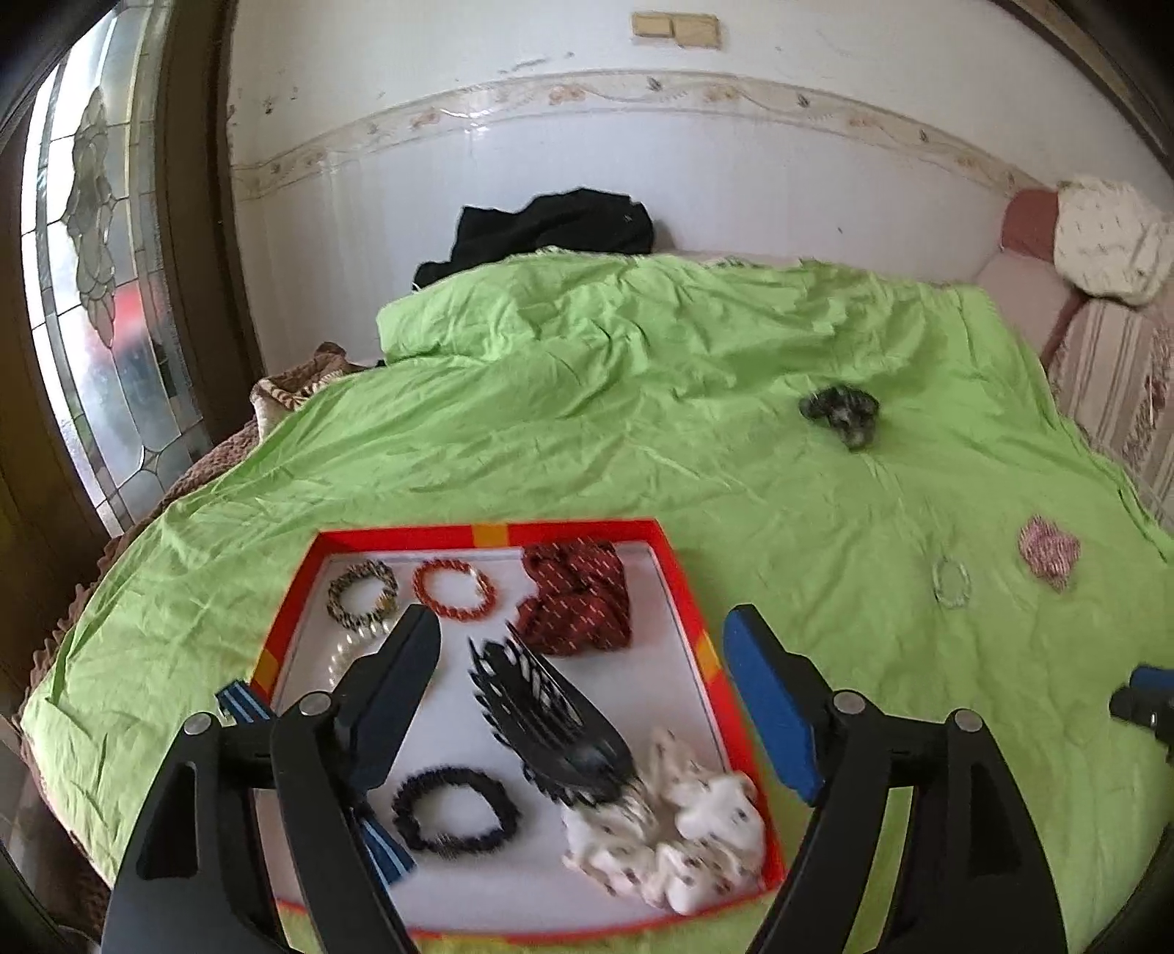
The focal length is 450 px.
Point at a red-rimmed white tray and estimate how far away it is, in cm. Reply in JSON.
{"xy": [686, 630], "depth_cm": 26.9}
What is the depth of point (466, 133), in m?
0.68
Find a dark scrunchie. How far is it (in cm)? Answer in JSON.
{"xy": [841, 410], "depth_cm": 45.5}
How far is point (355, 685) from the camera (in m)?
0.07
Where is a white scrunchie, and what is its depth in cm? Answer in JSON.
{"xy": [676, 837], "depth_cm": 14.3}
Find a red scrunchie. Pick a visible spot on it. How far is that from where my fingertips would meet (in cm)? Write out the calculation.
Where the fingertips would meet: pixel (583, 607), depth ~ 13.1 cm
Red scrunchie: pixel (577, 595), depth ~ 26.8 cm
Ahead = object depth - fingertip depth = 26.8 - 13.1 = 13.7 cm
Right of the fingertips ~ -0.4 cm
Down from the fingertips ~ 2.9 cm
Distance = sqrt(ahead**2 + right**2 + down**2) = sqrt(13.7**2 + (-0.4)**2 + 2.9**2) = 14.0 cm
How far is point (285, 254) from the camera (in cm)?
82.7
